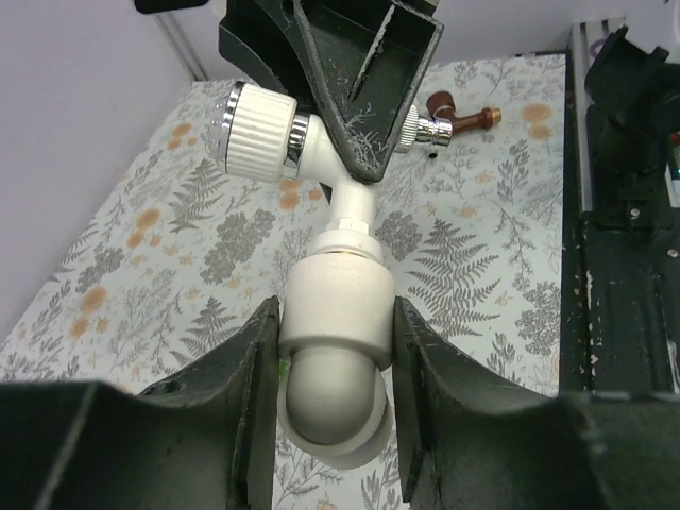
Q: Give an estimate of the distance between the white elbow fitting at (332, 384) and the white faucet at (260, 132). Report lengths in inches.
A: Somewhere around 3.9 inches.
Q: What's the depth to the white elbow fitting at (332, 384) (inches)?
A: Looks like 4.4 inches.
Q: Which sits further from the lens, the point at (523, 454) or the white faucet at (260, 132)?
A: My answer is the white faucet at (260, 132).
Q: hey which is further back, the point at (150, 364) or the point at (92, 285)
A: My answer is the point at (92, 285).
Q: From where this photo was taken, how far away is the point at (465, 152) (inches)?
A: Roughly 22.0 inches from the viewpoint.
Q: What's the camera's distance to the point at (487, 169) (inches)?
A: The point at (487, 169) sits about 20.9 inches away.
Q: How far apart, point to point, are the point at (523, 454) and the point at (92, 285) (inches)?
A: Somewhere around 26.5 inches.
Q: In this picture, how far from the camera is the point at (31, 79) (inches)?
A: The point at (31, 79) sits about 23.5 inches away.
